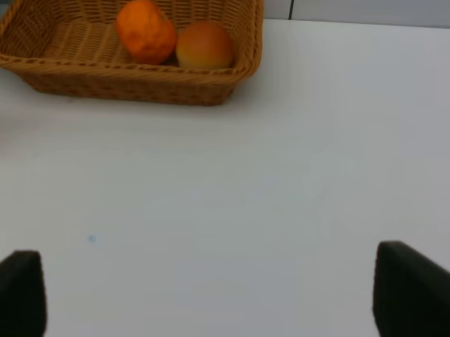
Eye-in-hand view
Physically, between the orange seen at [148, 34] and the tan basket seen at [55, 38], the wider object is the tan basket.
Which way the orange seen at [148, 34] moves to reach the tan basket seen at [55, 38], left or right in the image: left.
